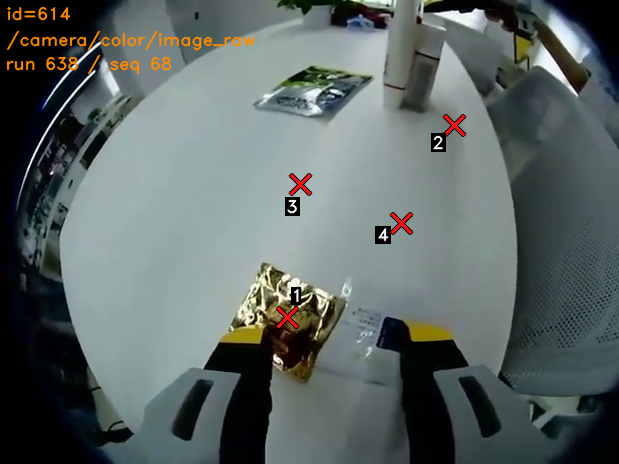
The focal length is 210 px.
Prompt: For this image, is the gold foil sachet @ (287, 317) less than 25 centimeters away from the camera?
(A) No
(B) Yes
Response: B

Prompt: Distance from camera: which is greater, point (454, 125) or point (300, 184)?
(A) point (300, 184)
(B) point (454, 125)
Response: B

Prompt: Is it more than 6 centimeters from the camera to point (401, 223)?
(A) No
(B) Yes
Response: B

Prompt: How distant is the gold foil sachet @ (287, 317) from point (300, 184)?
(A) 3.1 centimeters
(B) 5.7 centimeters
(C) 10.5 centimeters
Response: C

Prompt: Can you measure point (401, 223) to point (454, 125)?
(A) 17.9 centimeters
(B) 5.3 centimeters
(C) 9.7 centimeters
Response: A

